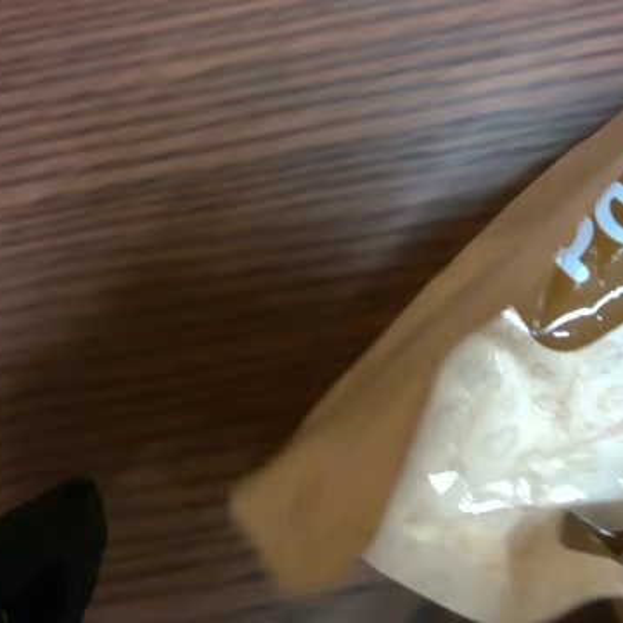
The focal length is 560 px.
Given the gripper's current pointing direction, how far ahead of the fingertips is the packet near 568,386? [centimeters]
1.7 cm
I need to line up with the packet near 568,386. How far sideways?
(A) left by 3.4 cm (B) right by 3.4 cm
B
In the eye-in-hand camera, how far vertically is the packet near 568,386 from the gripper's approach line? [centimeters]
Up by 1.4 cm
